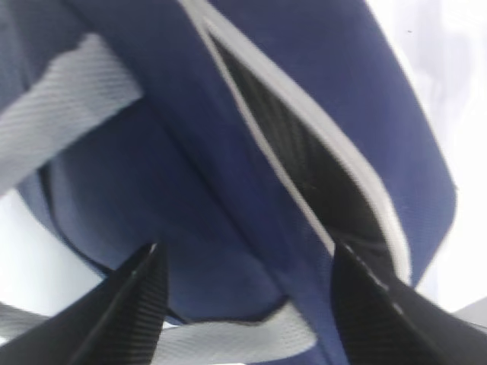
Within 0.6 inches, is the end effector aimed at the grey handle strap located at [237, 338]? No
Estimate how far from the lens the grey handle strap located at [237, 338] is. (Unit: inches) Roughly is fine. Around 5 inches
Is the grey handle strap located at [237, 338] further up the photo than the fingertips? No
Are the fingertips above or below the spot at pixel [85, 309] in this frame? Above
